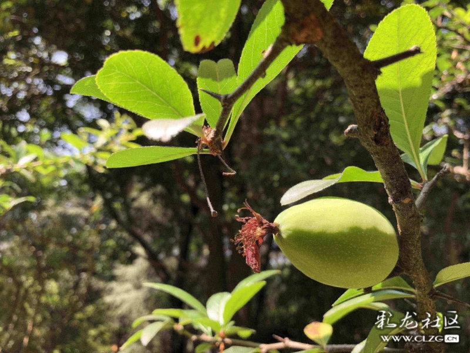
Looking through the camera, the green leaf located at x=405, y=75 is about 194 millimeters away.
From where the picture was taken, the green fruit located at x=338, y=242 is about 193 millimeters away.
The spot at x=380, y=253 has a depth from the camera of 190 millimeters.
The spot at x=341, y=45 sits 141 millimeters from the camera.
In this image, the depth of the spot at x=147, y=73 is roughly 174 millimeters.
The estimated depth of the spot at x=336, y=266 from the camera is 192 millimeters.
